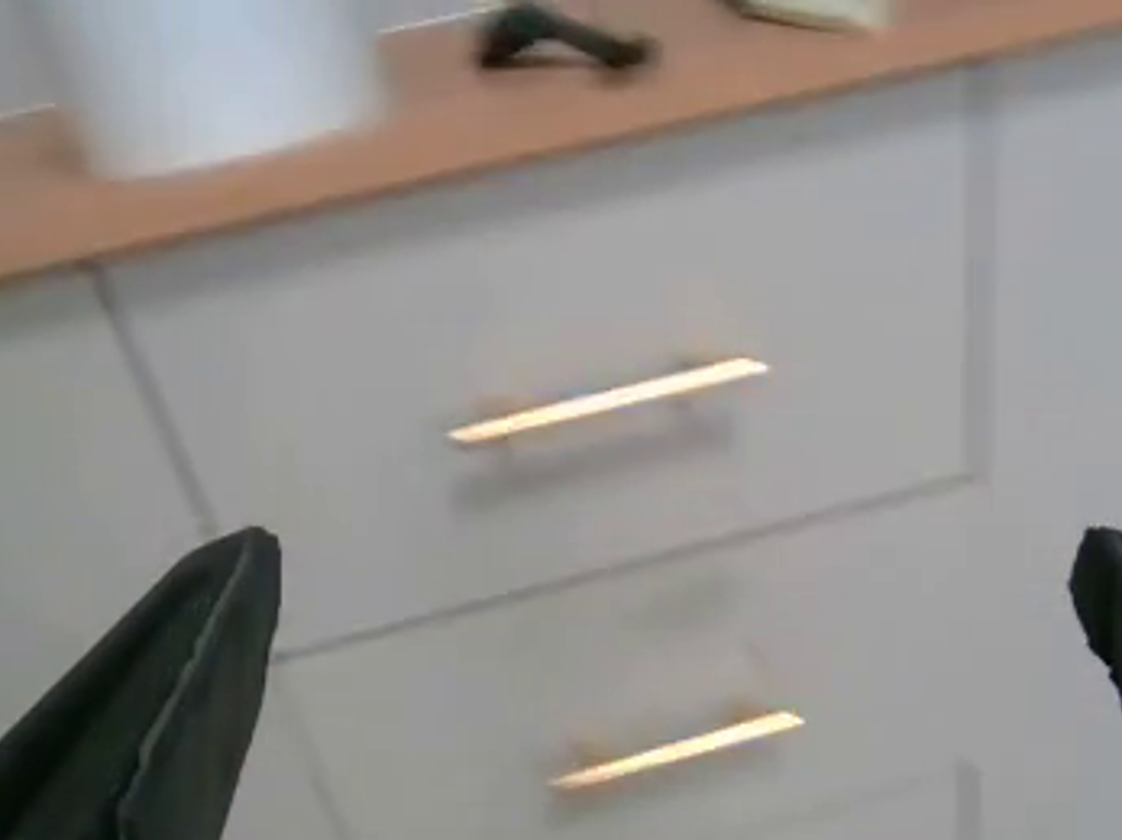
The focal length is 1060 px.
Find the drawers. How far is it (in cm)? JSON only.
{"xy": [612, 408], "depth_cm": 50.7}
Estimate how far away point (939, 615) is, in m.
0.661
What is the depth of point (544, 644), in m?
0.602
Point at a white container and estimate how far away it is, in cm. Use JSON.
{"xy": [192, 66], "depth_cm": 42.4}
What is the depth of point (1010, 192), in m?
0.515
